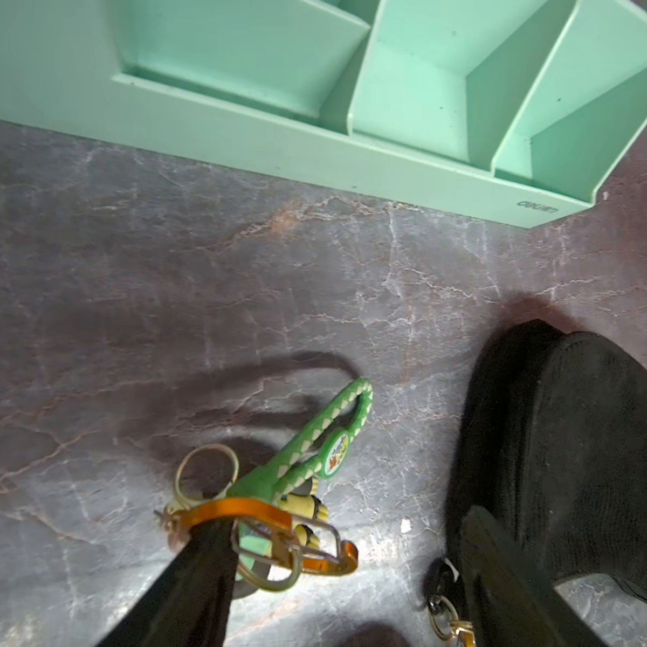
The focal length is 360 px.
claw tip to the orange carabiner located at (227, 513) distance: 3 centimeters
